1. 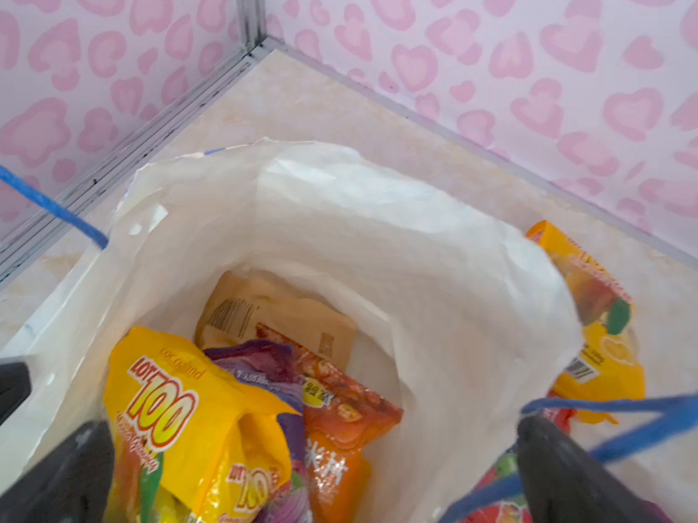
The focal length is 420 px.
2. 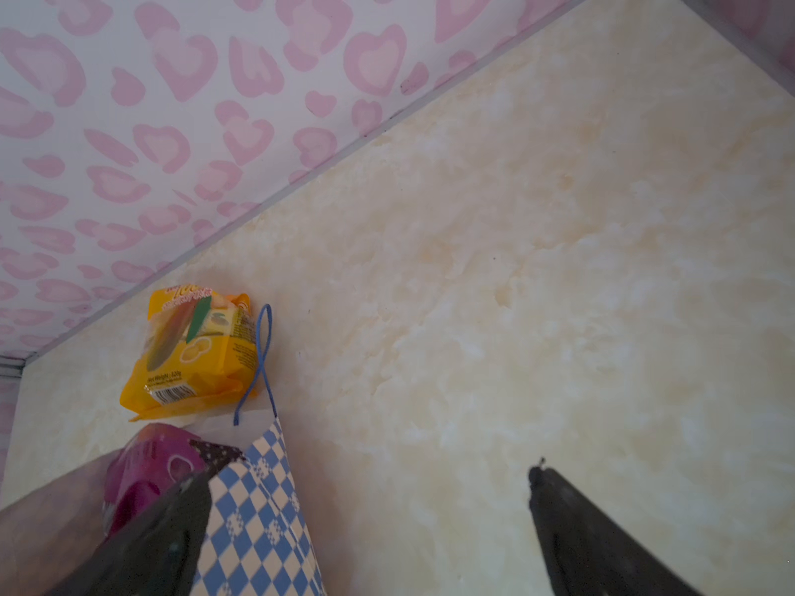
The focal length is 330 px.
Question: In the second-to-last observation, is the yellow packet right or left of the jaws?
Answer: Right

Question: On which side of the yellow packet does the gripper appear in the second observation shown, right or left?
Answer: Right

